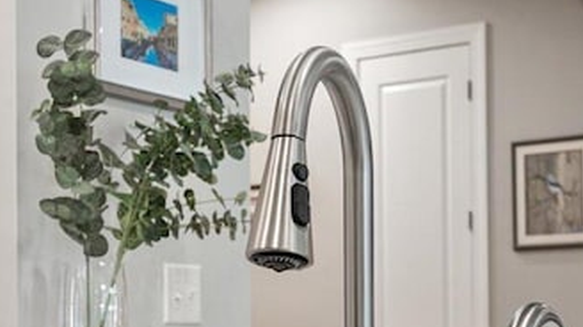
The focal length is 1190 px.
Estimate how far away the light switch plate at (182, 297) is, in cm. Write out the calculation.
Edges: (182, 263), (182, 324)
Actual span ~ 11.5 cm
Apparent span = 324 - 263 = 61 px
Depth = focal length * actual span / apparent span = 1190 * 11.5 / 61 = 224.3 cm
